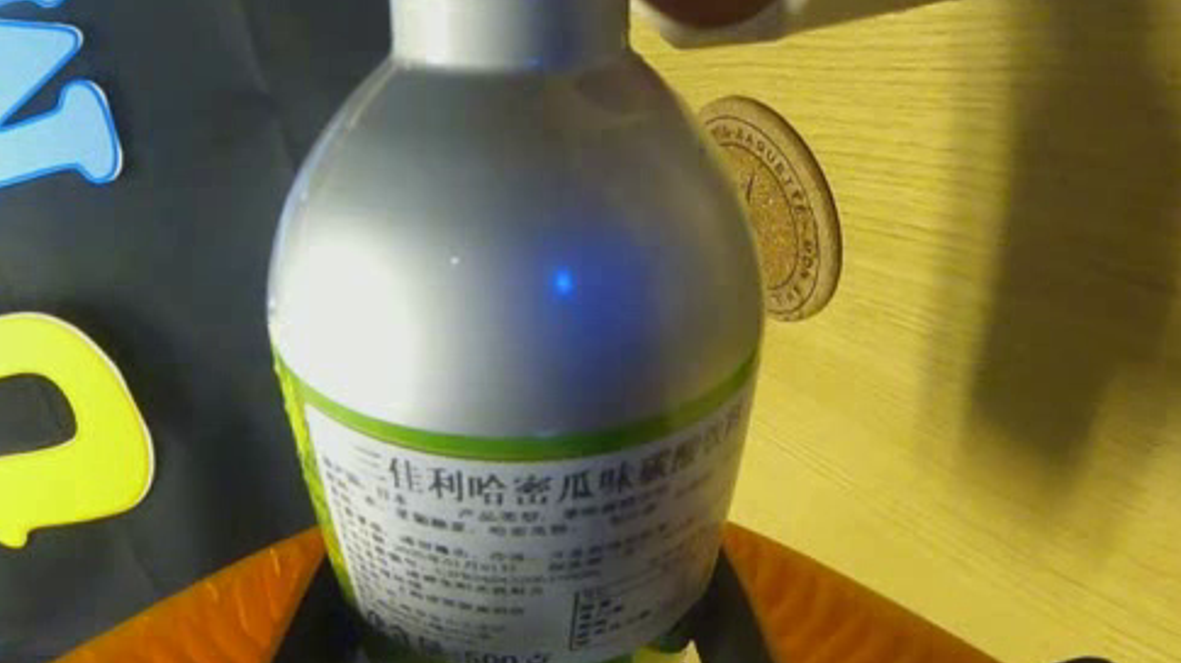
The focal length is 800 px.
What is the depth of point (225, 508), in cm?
74.2
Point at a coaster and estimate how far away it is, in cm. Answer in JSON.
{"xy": [768, 159], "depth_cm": 30.4}
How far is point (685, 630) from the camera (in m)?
0.118
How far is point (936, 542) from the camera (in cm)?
27.0
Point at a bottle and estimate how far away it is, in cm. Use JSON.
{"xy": [510, 276], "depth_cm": 7.8}
